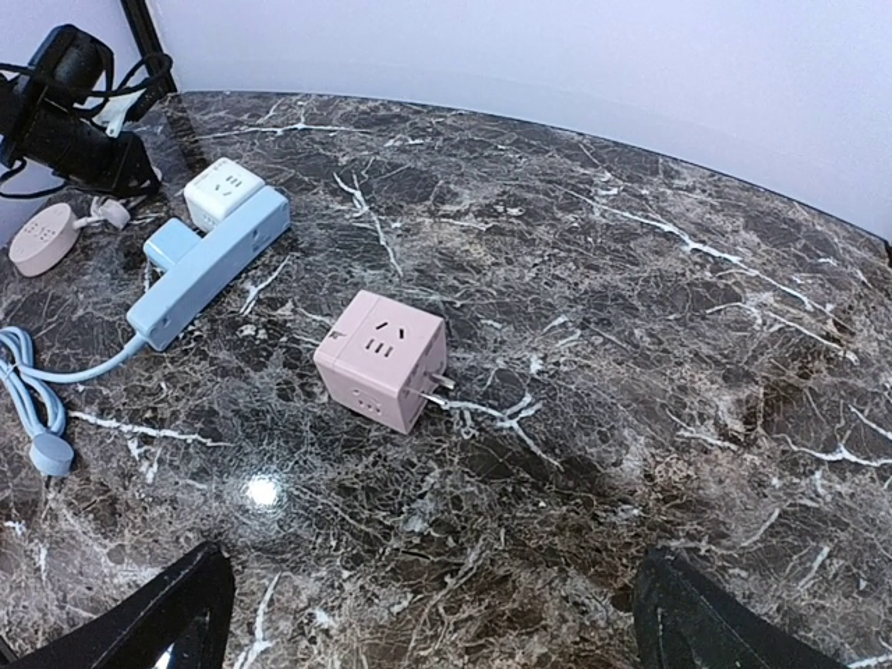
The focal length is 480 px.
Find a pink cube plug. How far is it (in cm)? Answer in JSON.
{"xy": [379, 356], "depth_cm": 27.3}
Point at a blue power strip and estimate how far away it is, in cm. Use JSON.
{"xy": [211, 266], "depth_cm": 35.4}
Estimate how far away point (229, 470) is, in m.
0.295
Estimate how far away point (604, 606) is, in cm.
23.4
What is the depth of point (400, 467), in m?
0.294
